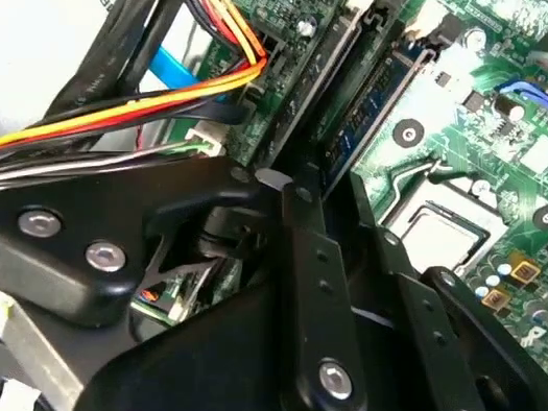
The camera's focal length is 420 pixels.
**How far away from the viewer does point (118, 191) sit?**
Point (118, 191) appears at a camera distance of 0.089 m.

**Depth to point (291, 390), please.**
Point (291, 390) is at a depth of 0.063 m.

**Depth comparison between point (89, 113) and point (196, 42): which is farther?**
Between point (89, 113) and point (196, 42), the greater distance from the camera belongs to point (196, 42).

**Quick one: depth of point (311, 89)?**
From where the picture was taken, point (311, 89) is about 0.124 m away.

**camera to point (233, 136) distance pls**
Relative to the camera, point (233, 136) sits at a depth of 0.161 m.

